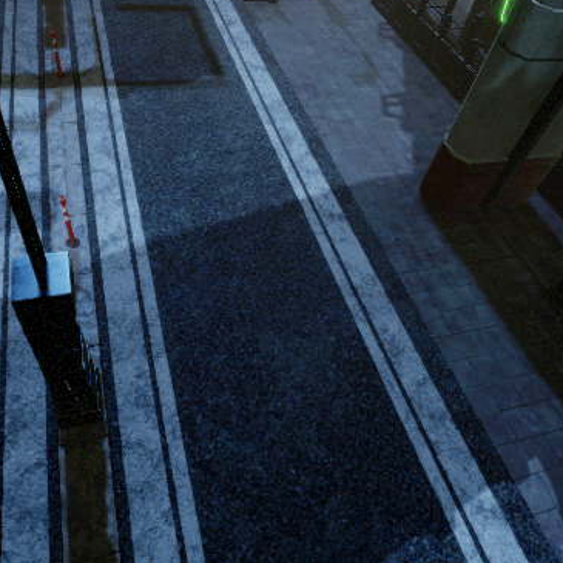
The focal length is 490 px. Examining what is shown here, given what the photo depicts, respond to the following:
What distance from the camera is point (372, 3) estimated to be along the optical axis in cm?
1485

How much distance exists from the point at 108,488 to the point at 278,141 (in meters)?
7.06

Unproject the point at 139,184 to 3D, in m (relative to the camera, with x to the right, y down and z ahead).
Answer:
(-2.50, -1.70, 8.48)

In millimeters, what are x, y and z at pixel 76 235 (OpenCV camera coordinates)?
(-3216, -724, 7524)

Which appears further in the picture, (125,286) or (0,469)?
(125,286)

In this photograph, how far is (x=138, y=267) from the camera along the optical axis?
7.37 meters

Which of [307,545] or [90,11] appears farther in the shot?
[90,11]

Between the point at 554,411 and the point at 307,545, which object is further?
the point at 554,411

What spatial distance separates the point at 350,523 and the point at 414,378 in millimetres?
2195

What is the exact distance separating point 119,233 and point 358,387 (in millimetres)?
4342

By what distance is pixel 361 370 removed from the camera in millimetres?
6944

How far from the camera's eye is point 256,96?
1080 cm

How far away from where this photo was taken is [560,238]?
946 centimetres

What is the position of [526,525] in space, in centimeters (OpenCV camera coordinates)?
(287, 287, 604)

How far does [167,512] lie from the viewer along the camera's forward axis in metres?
5.40

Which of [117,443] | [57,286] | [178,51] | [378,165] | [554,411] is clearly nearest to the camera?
[57,286]

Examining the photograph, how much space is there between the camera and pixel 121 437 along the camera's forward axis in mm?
5832

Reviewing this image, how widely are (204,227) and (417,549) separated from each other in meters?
5.39

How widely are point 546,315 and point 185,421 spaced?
5955 millimetres

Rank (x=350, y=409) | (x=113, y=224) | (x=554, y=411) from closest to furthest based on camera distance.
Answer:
(x=350, y=409) → (x=554, y=411) → (x=113, y=224)

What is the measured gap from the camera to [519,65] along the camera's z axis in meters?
7.09

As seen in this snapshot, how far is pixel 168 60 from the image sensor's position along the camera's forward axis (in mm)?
11131

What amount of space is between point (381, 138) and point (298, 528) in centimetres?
790
